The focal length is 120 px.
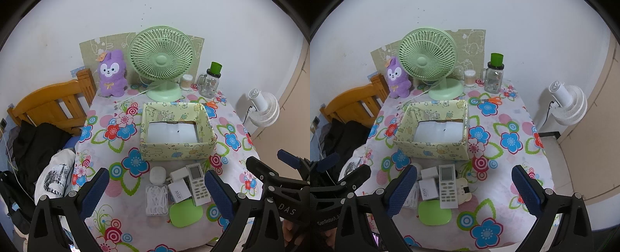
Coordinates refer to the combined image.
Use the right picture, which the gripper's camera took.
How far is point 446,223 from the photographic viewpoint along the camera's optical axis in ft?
0.79

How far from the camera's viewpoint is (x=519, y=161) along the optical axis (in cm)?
34.1

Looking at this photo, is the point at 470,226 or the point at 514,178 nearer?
the point at 514,178

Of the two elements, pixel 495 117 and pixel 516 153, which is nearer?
pixel 516 153

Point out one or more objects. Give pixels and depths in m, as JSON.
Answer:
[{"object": "floss-pick box", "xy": [411, 198], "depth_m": 0.285}]

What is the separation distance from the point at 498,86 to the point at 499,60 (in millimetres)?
125

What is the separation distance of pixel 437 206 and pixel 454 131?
246 mm

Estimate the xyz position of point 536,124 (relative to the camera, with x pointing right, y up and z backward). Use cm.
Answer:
(69.1, 7.8, -98.7)

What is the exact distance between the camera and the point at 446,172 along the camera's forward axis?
0.30 metres

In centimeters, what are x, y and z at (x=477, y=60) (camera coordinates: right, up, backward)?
(7.0, 37.0, -52.5)

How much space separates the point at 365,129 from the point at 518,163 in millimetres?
1093

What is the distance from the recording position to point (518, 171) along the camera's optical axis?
95 mm

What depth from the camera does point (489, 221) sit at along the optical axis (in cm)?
24.5

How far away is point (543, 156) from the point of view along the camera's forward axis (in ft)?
1.12

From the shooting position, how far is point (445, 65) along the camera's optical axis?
0.35 meters

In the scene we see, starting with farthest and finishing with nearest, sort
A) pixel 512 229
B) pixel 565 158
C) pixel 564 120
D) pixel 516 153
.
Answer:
pixel 565 158
pixel 564 120
pixel 516 153
pixel 512 229

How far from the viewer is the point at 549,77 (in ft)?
1.90

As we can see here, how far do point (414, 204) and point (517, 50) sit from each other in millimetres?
784
